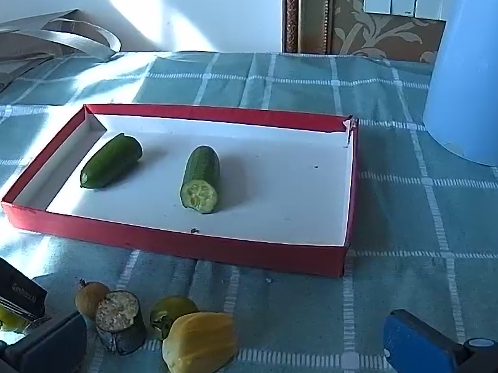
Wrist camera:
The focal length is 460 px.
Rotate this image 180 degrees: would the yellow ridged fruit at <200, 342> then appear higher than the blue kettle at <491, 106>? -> yes
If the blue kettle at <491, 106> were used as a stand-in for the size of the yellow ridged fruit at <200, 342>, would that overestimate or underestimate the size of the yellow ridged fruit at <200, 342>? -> overestimate
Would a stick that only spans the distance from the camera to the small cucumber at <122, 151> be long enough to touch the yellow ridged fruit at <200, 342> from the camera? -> yes
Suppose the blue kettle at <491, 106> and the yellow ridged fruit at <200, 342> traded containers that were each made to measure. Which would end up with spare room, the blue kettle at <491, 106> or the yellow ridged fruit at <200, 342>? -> the yellow ridged fruit
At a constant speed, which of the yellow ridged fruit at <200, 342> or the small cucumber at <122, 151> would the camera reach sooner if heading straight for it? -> the yellow ridged fruit
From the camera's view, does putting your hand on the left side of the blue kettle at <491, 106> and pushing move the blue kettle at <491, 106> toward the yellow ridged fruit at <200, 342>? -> no
